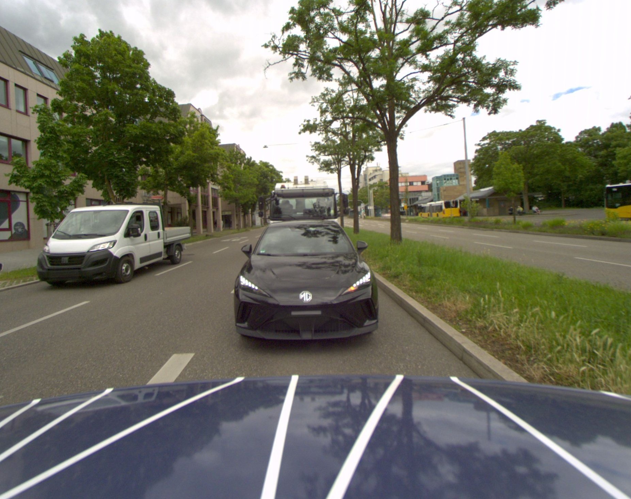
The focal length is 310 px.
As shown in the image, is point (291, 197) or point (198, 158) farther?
point (198, 158)

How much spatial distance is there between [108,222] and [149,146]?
8.02 meters

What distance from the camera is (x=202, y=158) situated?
21658 millimetres

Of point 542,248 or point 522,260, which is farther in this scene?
point 542,248

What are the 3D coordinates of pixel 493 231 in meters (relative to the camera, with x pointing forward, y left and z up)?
(24.95, -13.58, 1.50)

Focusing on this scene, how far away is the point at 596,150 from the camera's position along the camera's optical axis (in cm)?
5701

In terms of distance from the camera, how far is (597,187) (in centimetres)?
5389

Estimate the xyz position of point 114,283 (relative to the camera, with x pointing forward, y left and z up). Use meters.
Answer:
(8.66, 5.85, -0.95)

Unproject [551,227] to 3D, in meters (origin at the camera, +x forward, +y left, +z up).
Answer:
(20.27, -14.51, 1.49)

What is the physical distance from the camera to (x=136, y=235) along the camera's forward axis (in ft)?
26.9

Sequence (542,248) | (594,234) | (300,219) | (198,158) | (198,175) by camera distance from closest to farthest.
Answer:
1. (300,219)
2. (542,248)
3. (594,234)
4. (198,158)
5. (198,175)

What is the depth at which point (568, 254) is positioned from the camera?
12.0 m

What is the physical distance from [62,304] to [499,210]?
186ft

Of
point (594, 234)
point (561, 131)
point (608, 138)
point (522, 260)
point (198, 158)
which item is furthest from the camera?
point (608, 138)

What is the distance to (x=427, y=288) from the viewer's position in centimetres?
615

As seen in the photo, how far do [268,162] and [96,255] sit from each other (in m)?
65.3

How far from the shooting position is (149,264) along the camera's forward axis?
9.16m

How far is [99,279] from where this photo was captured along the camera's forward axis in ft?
23.9

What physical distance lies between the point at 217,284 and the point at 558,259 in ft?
36.1

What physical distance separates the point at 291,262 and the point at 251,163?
4697 cm

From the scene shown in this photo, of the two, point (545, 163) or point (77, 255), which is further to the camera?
point (545, 163)

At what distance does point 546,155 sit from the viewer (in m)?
45.1

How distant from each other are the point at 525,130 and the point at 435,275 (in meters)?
48.4
